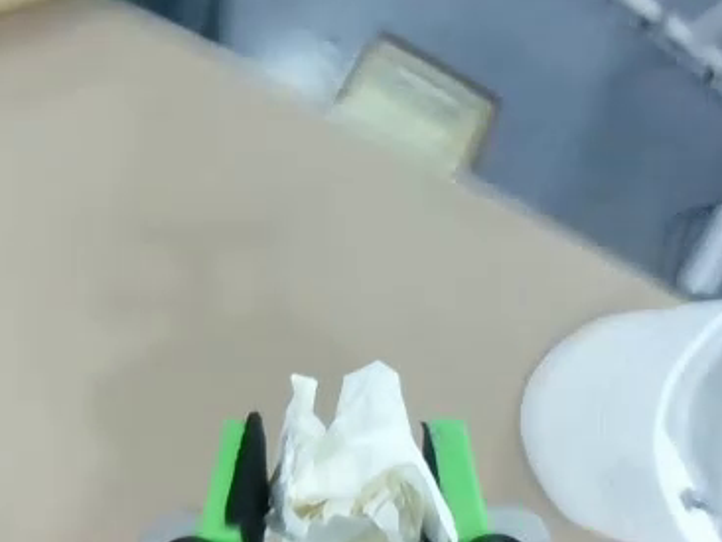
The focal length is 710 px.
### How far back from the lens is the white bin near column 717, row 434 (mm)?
417

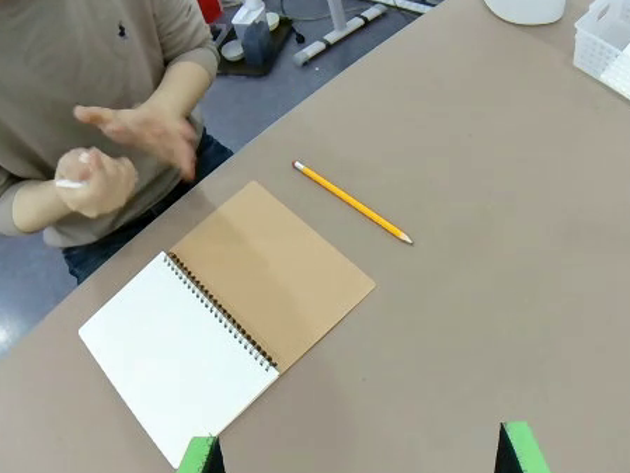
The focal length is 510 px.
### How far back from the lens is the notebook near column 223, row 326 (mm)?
525

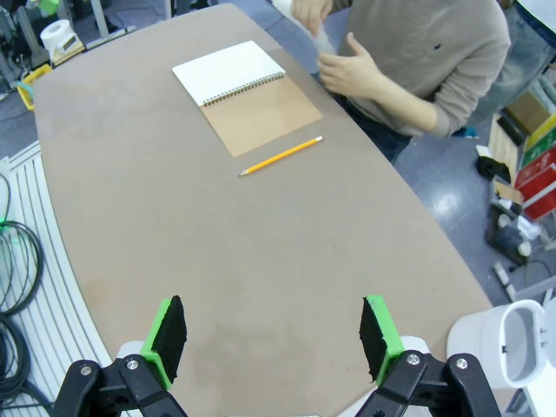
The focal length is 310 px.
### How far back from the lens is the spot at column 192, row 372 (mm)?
404

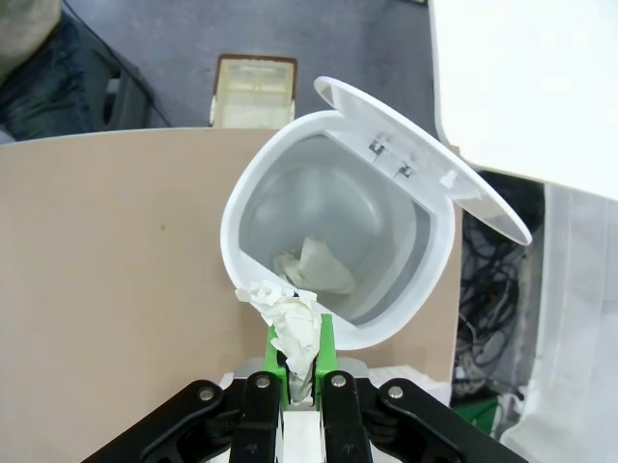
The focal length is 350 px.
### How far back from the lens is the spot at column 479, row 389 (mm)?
1298

